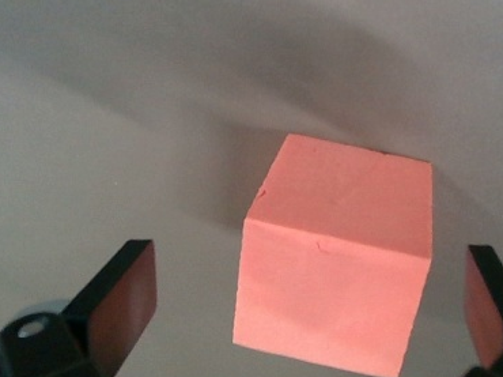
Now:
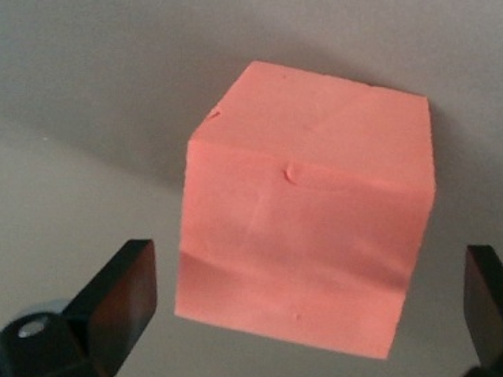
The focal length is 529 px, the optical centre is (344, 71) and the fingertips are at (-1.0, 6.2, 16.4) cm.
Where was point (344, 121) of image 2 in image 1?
[362, 195]
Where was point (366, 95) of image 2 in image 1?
[380, 165]
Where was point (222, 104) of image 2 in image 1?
[266, 182]
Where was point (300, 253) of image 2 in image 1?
[329, 302]
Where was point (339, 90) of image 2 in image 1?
[358, 161]
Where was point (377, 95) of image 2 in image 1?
[389, 164]
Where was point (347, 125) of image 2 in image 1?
[364, 200]
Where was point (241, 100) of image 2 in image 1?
[281, 177]
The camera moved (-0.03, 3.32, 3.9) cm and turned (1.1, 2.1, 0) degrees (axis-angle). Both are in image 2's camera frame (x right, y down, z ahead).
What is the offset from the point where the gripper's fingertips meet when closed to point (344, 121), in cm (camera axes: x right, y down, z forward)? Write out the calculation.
Match in image 1: (362, 195)
Lens distortion: small
Without the rotation = (362, 195) rotated by (-1.1, -2.1, 0) degrees = (343, 206)
Disparity in y = 206 - 121 = 85 px
Pixels from centre = 206 - 71 = 135 px
Depth = (focal length · move down - pixels from centre · move ahead) / disparity = (529 · 3.32 - 135 · 3.9) / 85 = (1756.28 - 526.5) / 85 = 1229.78 / 85 = 14.5 cm
Right of the camera = (x - centre x) · depth / focal length = (344 - 344) · 14.5 / 529 = 0.0 cm
Down from the camera = (y - centre y) · depth / focal length = (121 - 71) · 14.5 / 529 = 1.4 cm
From the fingertips = (right, down, depth) - fingertips = (0.0, 1.4, 14.5) - (-1.0, 6.2, 16.4) = (1.0, -4.8, -1.9) cm
Between the fingers? no
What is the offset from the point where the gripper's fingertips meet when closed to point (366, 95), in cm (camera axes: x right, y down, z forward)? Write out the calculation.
Match in image 1: (380, 165)
Lens distortion: small
Without the rotation = (380, 165) rotated by (-1.1, -2.1, 0) degrees = (361, 175)
Disparity in y = 175 - 95 = 80 px
Pixels from centre = 175 - 71 = 104 px
Depth = (focal length · move down - pixels from centre · move ahead) / disparity = (529 · 3.32 - 104 · 3.9) / 80 = (1756.28 - 405.6) / 80 = 1350.68 / 80 = 16.9 cm
Right of the camera = (x - centre x) · depth / focal length = (366 - 344) · 16.9 / 529 = 0.7 cm
Down from the camera = (y - centre y) · depth / focal length = (95 - 71) · 16.9 / 529 = 0.8 cm
From the fingertips = (right, down, depth) - fingertips = (0.7, 0.8, 16.9) - (-1.0, 6.2, 16.4) = (1.7, -5.4, 0.5) cm
Between the fingers? no
